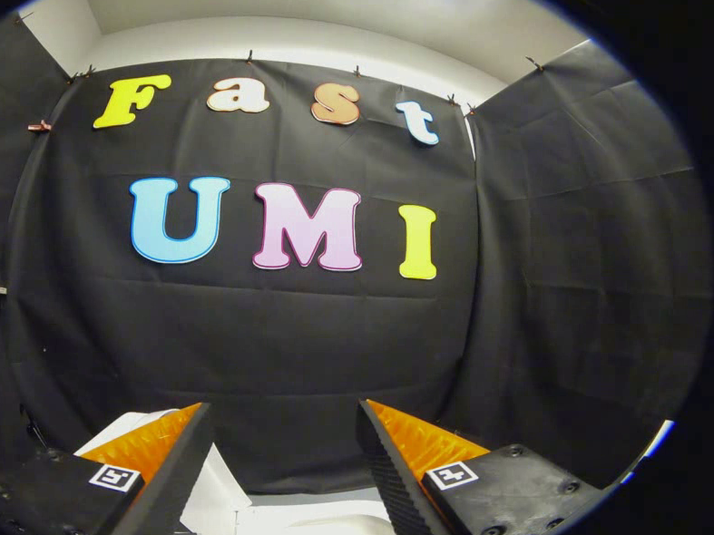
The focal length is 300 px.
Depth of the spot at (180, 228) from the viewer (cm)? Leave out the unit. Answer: 77.4
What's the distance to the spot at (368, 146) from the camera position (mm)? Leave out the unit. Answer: 1111
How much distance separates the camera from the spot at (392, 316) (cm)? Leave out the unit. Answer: 104.9
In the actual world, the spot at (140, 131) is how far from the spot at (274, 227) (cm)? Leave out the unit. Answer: 65.3
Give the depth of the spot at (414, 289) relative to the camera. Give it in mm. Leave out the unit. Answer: 1109
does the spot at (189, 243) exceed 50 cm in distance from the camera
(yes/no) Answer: Yes.
